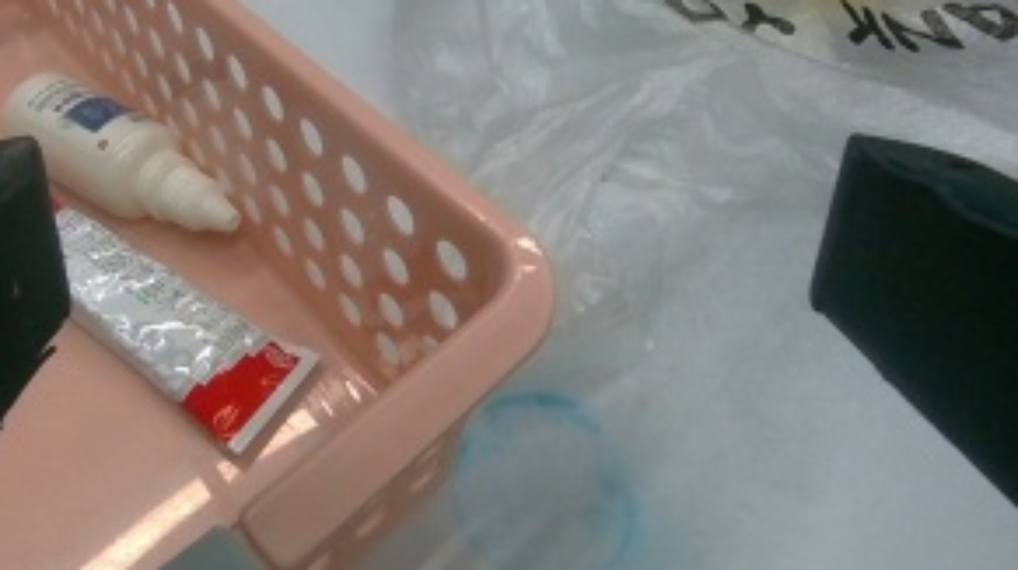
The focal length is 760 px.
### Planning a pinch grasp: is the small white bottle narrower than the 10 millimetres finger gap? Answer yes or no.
No.

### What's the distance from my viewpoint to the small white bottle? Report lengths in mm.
Roughly 220 millimetres from the viewpoint.

